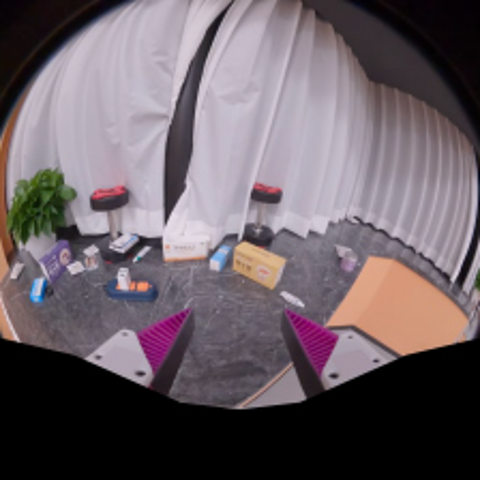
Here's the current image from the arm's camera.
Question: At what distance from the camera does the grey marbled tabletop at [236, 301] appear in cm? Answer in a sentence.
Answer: Seen from the camera, the grey marbled tabletop at [236, 301] lies at a depth of 56.6 cm.

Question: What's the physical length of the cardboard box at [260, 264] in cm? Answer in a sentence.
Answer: The actual length of the cardboard box at [260, 264] is close to 18.0 cm.

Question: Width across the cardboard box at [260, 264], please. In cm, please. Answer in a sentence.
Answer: The real-world width of the cardboard box at [260, 264] is close to 10.6 cm.

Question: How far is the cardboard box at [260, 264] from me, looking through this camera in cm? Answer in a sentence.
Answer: In camera coordinates, the cardboard box at [260, 264] has a depth of 62.2 cm.

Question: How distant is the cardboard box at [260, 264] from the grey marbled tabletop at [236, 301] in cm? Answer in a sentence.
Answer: The real-world distance between the grey marbled tabletop at [236, 301] and the cardboard box at [260, 264] is approximately 14.5 cm.

